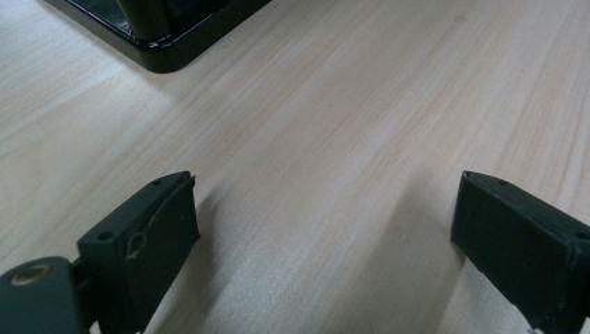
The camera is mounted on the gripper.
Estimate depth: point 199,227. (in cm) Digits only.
10.0
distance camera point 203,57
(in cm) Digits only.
13.7
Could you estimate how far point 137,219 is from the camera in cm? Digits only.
6.3
